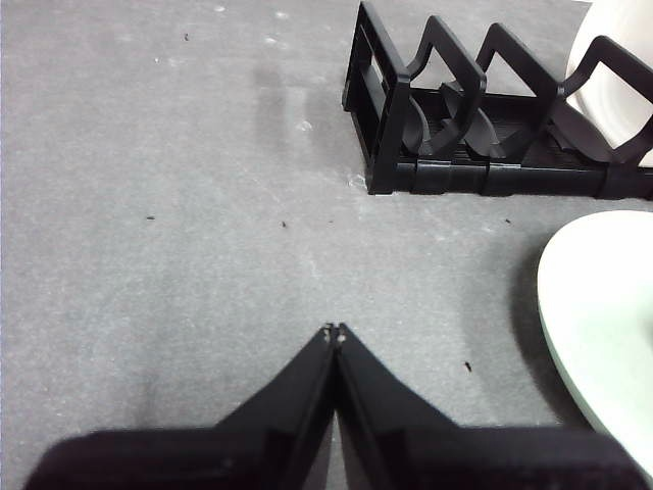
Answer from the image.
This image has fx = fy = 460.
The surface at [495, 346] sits 0.230 metres from the camera.
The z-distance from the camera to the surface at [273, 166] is 0.305 metres.
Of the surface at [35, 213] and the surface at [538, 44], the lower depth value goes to the surface at [35, 213].
